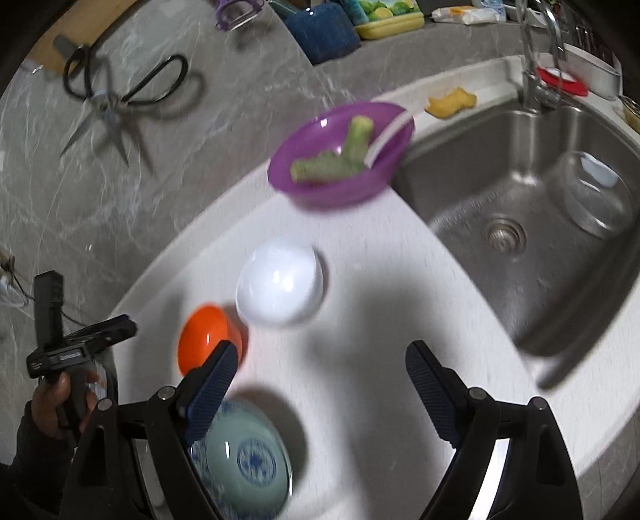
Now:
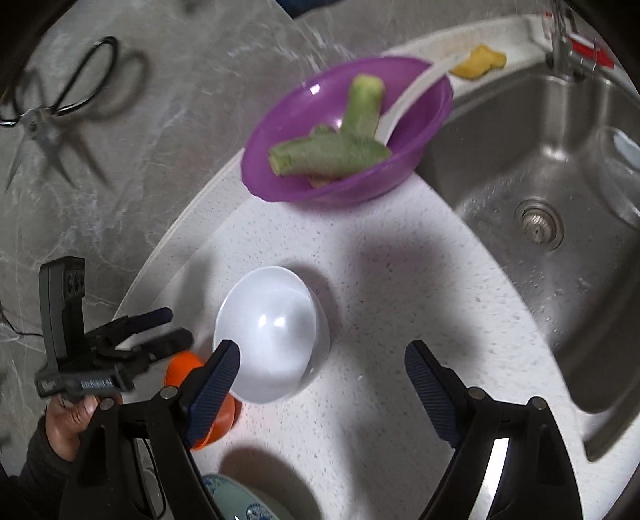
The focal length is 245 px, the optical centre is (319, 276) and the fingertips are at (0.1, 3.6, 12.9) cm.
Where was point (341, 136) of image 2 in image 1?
[339, 158]
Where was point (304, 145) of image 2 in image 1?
[314, 162]
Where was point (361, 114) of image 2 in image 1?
[354, 144]
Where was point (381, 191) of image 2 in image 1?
[362, 195]
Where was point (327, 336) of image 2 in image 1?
[320, 293]
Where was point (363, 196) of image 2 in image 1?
[350, 198]
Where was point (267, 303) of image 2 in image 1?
[278, 268]
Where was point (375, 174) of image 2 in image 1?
[358, 181]
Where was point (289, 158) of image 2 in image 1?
[304, 170]
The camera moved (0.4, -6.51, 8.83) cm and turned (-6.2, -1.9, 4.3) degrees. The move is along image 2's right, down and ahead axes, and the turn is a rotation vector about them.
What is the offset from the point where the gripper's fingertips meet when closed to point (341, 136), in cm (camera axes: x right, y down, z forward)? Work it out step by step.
Same point in image 1: (339, 158)
Lens distortion: too large to triangulate
Depth by eye ≈ 17.8 cm
Right of the camera ≈ 1.8 cm
Down from the camera ≈ -11.5 cm
From the fingertips = (right, down, depth) - fingertips = (1.8, -11.5, 17.8) - (0.1, 3.6, 12.9) = (1.7, -15.1, 4.9) cm
Between the fingers? no
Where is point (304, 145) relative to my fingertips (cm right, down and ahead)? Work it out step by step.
Same point in image 1: (314, 162)
Lens distortion: too large to triangulate
Depth by eye ≈ 18.1 cm
Right of the camera ≈ -1.3 cm
Down from the camera ≈ -10.8 cm
From the fingertips = (right, down, depth) - fingertips = (-1.3, -10.8, 18.1) - (0.1, 3.6, 12.9) = (-1.4, -14.4, 5.2) cm
Between the fingers? no
